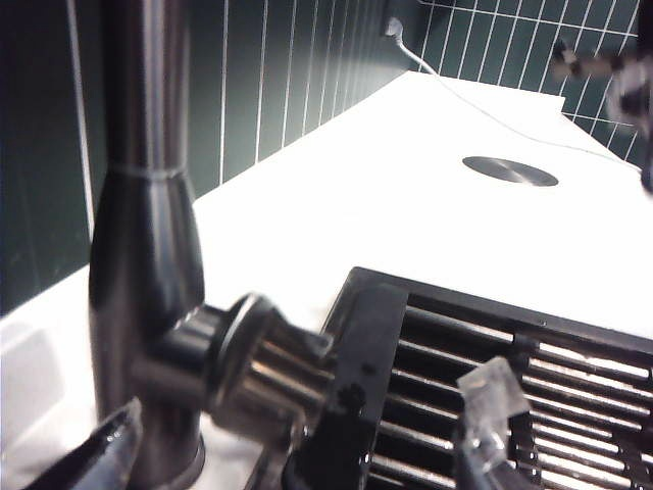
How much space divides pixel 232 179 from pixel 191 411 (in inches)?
10.42

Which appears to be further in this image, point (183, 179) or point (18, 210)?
point (18, 210)

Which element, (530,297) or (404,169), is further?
(404,169)

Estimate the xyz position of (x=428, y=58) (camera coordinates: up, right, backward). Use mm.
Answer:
(737, 364, -1828)

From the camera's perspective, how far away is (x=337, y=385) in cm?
27.1

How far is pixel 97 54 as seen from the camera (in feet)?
0.734

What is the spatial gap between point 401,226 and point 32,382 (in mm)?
391

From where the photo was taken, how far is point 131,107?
0.449ft

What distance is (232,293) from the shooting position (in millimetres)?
354

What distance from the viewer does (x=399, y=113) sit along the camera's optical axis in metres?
1.178

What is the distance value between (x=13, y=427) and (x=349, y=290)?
0.764 feet

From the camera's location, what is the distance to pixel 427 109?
1.306 m

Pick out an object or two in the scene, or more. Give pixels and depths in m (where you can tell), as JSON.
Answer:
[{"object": "lever", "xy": [259, 351]}, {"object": "round drain-like disc", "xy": [510, 169], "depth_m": 0.844}]

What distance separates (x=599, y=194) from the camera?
2.553 ft

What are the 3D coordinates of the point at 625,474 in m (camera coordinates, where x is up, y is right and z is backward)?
(-0.165, 0.211, -0.335)

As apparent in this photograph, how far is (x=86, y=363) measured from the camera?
0.248 metres

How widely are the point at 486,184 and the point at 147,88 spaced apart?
26.44 inches

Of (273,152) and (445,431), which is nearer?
(445,431)
